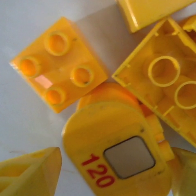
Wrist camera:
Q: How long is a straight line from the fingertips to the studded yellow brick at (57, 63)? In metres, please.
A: 0.060
